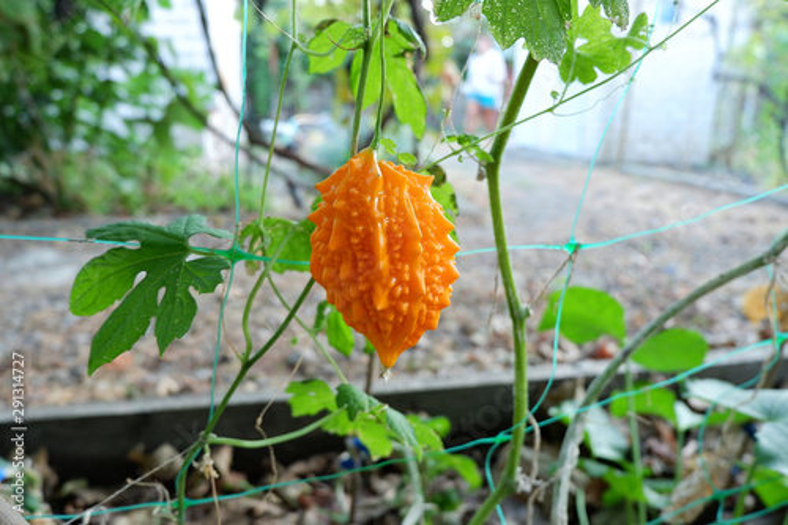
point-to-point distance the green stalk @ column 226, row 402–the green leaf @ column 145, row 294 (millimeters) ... 72
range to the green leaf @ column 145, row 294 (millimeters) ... 471
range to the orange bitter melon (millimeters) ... 407
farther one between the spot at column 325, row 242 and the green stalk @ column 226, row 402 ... green stalk @ column 226, row 402
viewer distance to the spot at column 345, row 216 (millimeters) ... 412
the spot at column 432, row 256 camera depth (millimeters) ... 420
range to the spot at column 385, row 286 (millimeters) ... 404
